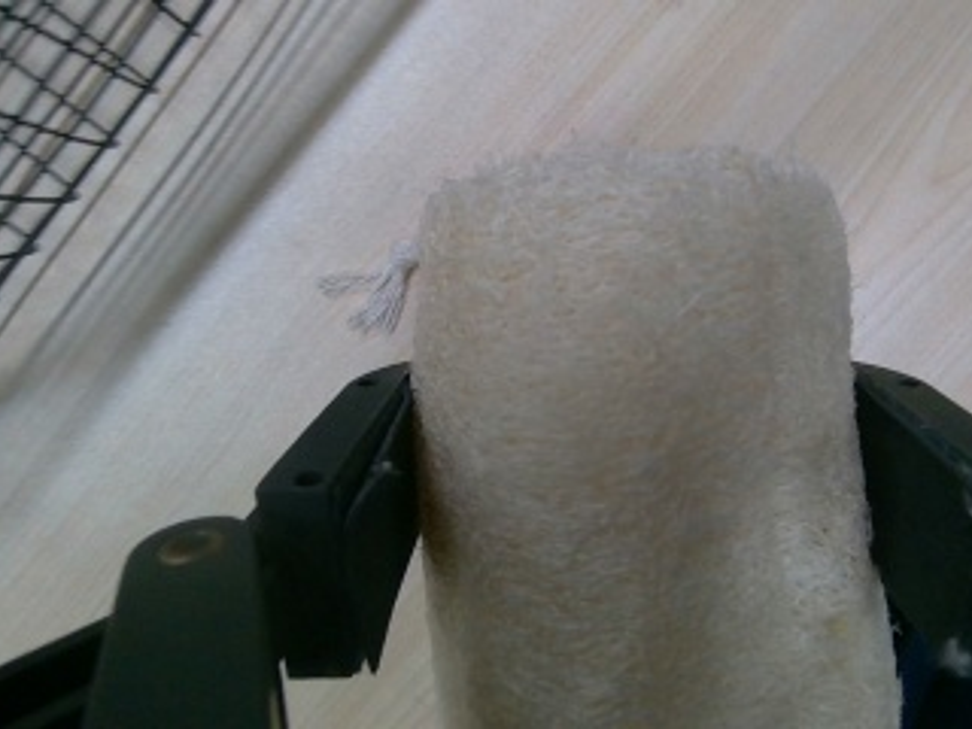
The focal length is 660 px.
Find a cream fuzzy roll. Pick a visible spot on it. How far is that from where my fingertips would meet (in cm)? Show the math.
Where the fingertips would meet: at (628, 402), depth ≈ 11.2 cm
Cream fuzzy roll: at (639, 441), depth ≈ 7.7 cm
Forward = object depth - fingertip depth = 7.7 - 11.2 = -3.5 cm
Right of the fingertips ≈ -0.2 cm
Down from the fingertips ≈ 0.3 cm
Distance = √(forward² + right² + down²) = √((-3.5)² + (-0.2)² + 0.3²) = 3.5 cm
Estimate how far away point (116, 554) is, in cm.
14.7
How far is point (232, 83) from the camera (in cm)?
13.4
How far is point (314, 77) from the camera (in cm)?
13.7
